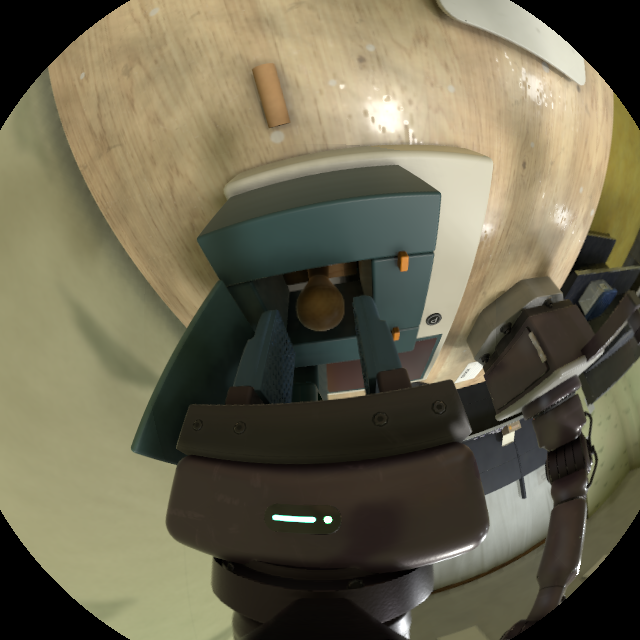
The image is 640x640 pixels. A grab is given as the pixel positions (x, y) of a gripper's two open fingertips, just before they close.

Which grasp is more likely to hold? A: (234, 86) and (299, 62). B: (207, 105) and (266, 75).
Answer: A

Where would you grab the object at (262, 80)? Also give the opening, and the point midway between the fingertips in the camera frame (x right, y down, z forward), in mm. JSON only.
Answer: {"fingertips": [[248, 103], [297, 90]], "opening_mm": 41, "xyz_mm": [-37, -176, 111]}

